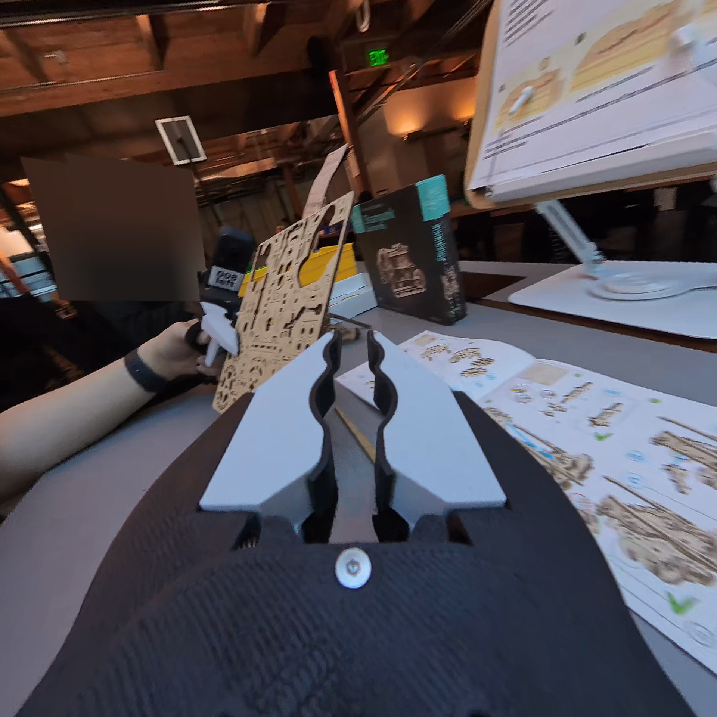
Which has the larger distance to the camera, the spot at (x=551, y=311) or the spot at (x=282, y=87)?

The spot at (x=282, y=87).

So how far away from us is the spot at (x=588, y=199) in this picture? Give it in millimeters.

1467 mm.

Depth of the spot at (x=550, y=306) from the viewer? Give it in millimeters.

348 mm.

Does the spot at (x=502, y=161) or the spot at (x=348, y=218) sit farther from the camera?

The spot at (x=502, y=161).

